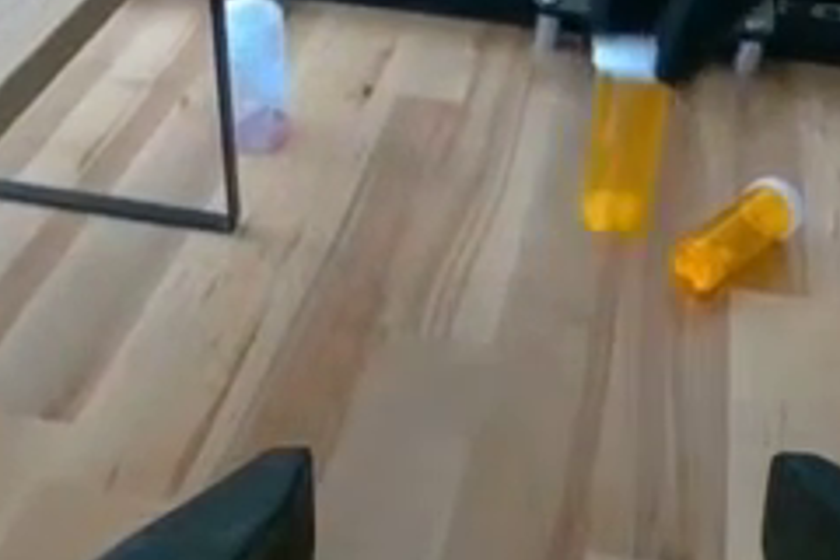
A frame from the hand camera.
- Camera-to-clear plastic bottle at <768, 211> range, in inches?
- Roughly 18.7 inches from the viewpoint.
